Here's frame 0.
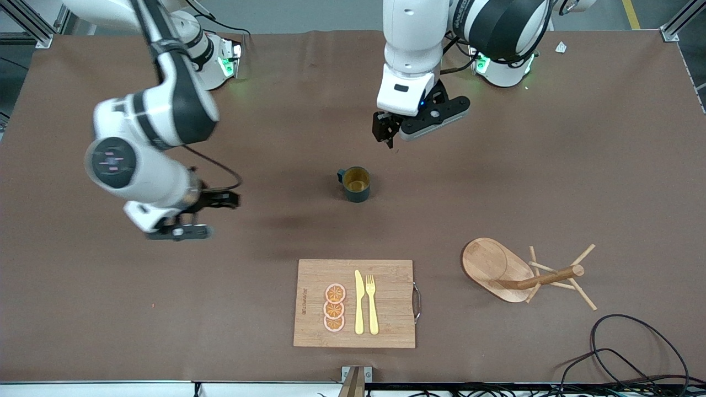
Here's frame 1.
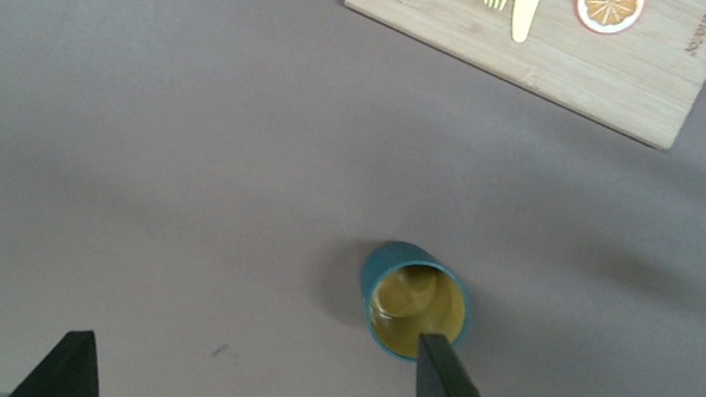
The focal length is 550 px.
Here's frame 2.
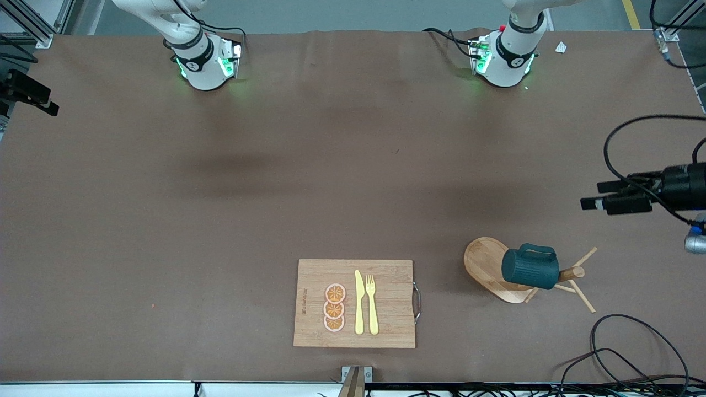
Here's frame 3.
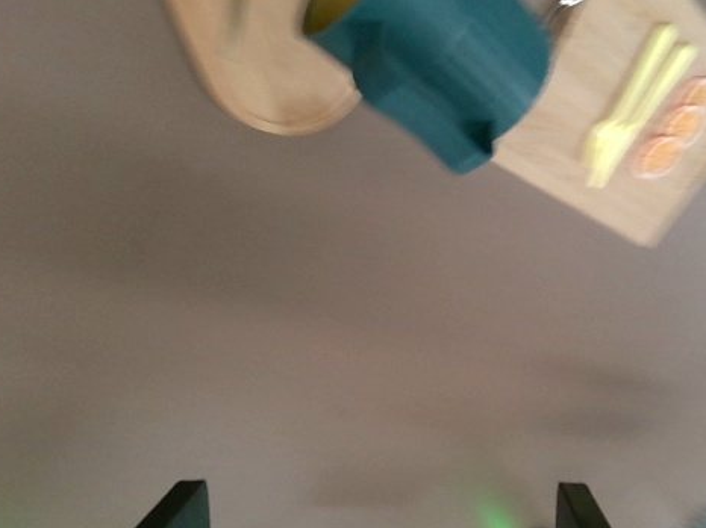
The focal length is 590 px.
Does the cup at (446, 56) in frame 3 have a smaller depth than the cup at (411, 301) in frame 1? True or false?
true
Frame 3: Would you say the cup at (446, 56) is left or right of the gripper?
right
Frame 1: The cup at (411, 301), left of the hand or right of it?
right
